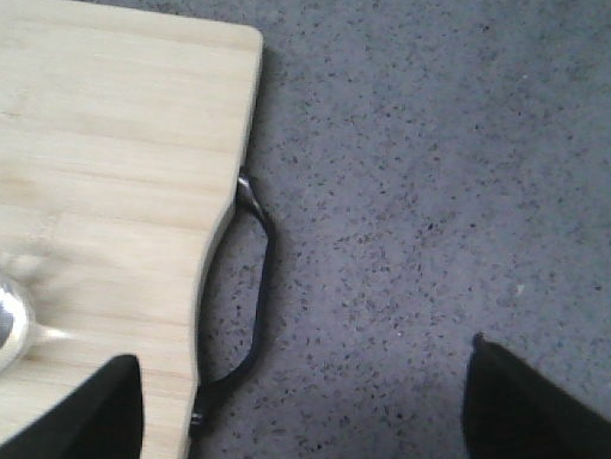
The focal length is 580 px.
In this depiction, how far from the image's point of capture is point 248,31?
0.29 meters

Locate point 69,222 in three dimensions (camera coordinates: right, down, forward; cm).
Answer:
(-9.4, -0.3, 23.6)

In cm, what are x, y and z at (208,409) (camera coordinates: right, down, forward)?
(-3.6, 6.6, 21.6)

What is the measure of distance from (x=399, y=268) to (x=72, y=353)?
13.7cm

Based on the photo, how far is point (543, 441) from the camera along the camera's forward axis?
8.4 cm

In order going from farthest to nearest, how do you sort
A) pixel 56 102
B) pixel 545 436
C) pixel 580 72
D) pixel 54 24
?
1. pixel 580 72
2. pixel 54 24
3. pixel 56 102
4. pixel 545 436

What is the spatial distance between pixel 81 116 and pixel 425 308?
0.17 m

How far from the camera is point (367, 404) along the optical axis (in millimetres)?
231

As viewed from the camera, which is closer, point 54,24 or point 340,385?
point 340,385

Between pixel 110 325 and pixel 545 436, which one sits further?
pixel 110 325

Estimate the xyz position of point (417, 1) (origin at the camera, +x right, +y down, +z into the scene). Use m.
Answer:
(0.065, -0.133, 0.343)

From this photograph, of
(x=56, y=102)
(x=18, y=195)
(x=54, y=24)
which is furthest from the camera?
(x=54, y=24)

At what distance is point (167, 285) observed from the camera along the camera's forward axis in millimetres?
227

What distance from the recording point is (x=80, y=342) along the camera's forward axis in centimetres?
21.4

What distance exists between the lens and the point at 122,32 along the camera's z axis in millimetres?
286

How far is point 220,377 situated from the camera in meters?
0.23

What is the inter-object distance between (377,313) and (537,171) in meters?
0.12

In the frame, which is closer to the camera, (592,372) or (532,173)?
(592,372)

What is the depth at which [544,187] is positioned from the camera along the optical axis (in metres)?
0.29

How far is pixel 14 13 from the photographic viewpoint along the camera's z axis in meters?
0.29

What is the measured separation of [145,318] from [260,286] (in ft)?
0.16

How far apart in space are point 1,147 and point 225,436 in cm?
15.2

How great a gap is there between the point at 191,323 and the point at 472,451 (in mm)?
132
